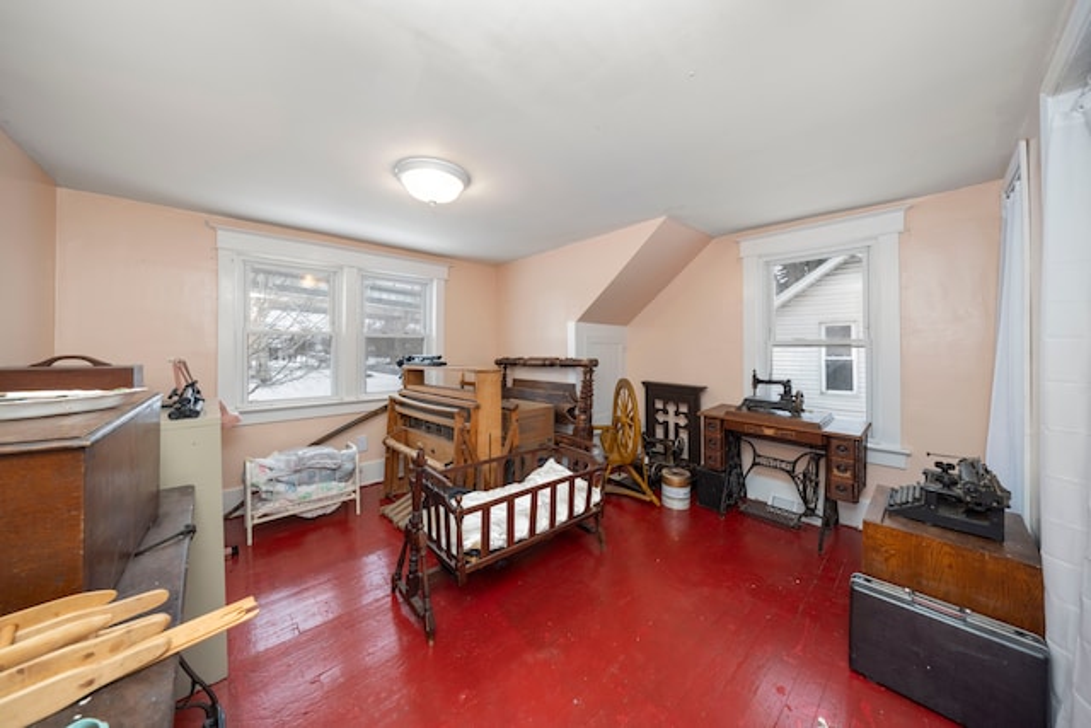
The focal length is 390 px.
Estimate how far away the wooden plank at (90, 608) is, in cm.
70.1
